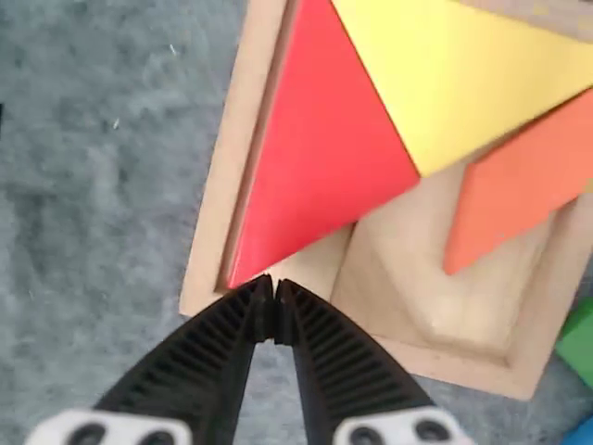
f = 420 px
Operator: checking depth order, the yellow triangle seen at (x=463, y=65) or pixel (x=239, y=353) nearer the camera?
A: pixel (x=239, y=353) B: the yellow triangle seen at (x=463, y=65)
Robot: A
Operator: From where this photo was taken, how far away is the red triangle seen at (x=324, y=149)?
A: 5.3 cm B: 8.1 cm C: 12.5 cm D: 19.0 cm
Robot: C
Operator: farther from camera: pixel (x=105, y=413) or the square wooden tray seen at (x=218, y=233)?
A: pixel (x=105, y=413) B: the square wooden tray seen at (x=218, y=233)
Robot: B
